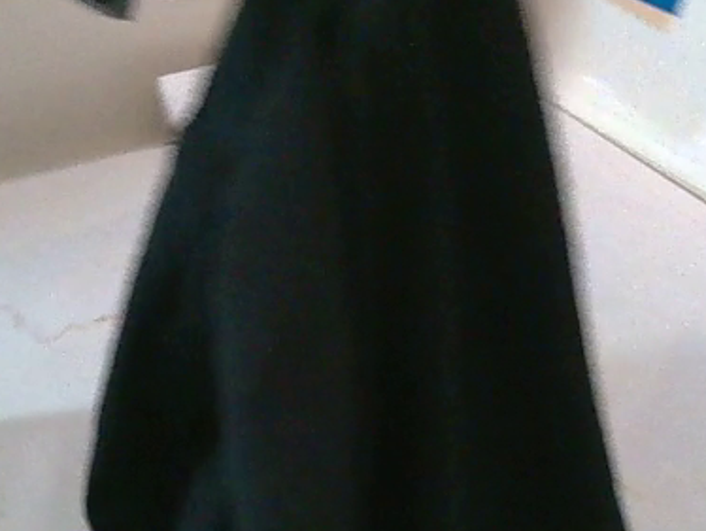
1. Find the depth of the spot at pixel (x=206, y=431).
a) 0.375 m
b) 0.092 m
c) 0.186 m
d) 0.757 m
c
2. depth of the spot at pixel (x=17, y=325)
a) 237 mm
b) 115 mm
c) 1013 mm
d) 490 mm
d
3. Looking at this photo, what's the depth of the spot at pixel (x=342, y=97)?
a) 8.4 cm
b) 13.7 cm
b
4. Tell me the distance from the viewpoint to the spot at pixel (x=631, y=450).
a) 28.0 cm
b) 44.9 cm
b
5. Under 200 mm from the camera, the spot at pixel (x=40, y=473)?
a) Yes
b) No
b
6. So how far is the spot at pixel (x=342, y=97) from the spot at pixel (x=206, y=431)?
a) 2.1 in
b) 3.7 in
b
